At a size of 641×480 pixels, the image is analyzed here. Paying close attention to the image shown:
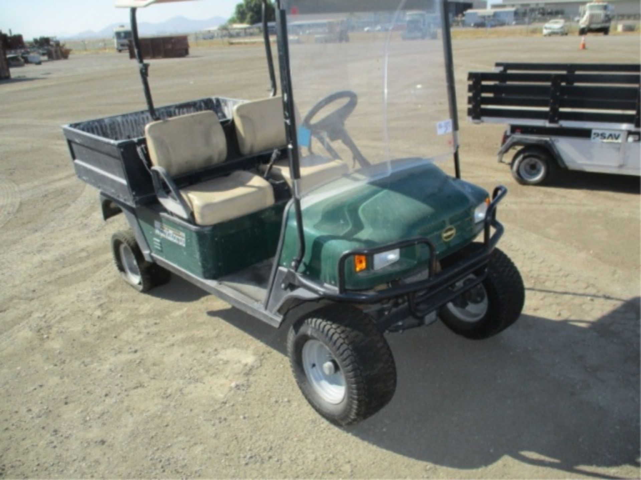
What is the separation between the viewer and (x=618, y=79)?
5.83 metres

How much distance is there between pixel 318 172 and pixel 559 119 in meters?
4.25

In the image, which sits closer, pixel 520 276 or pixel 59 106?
pixel 520 276

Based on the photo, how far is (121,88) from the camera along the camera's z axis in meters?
17.6

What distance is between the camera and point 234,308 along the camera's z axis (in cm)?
437

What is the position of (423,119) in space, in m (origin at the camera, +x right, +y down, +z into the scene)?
(0.62, -0.73, 3.30)

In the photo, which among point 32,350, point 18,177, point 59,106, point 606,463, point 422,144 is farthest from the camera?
point 59,106

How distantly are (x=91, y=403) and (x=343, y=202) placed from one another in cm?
201

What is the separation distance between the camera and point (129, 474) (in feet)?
9.38

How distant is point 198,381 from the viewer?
354 centimetres

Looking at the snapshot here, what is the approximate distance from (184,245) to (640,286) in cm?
349

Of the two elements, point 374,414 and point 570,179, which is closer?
point 374,414

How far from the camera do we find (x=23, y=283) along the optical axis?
496 cm

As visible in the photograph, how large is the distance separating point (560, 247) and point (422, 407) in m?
2.50

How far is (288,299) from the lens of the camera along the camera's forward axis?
9.96ft

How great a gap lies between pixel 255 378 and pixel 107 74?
906 inches

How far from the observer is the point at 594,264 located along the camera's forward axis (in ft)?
15.1

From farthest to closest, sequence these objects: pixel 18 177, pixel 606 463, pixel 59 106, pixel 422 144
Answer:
1. pixel 59 106
2. pixel 18 177
3. pixel 422 144
4. pixel 606 463

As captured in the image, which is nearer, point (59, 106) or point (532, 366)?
point (532, 366)

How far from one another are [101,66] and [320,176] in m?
29.3

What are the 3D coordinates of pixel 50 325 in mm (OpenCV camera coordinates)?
(-2117, 671, 4273)

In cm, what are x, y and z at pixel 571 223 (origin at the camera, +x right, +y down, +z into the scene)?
(248, -16, 540)

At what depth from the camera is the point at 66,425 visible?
127 inches
